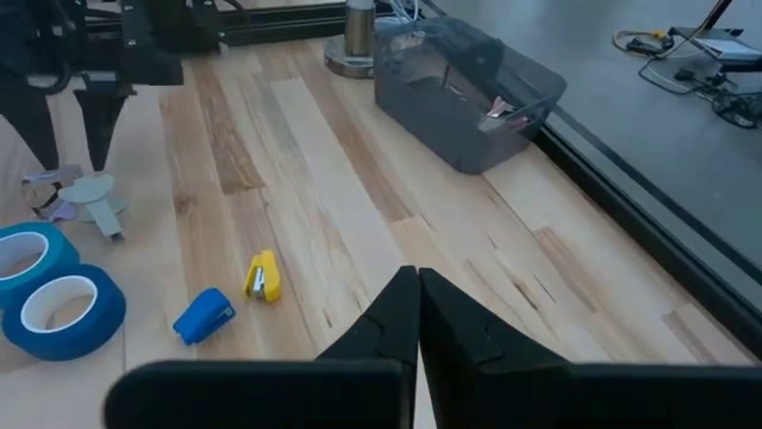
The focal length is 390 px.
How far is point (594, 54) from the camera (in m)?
2.713
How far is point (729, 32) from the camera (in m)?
2.817
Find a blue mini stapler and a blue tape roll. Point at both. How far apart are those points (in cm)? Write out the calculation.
Blue mini stapler: at (210, 311), depth ~ 27.0 cm
Blue tape roll: at (64, 343), depth ~ 24.7 cm
Gap in the image plane ~ 8.5 cm
Depth gap = 27.0 - 24.7 = 2.3 cm
Total distance = sqrt(gap in the image plane**2 + depth gap**2) = sqrt(8.5**2 + 2.3**2) = 8.8 cm
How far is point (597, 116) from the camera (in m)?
2.187
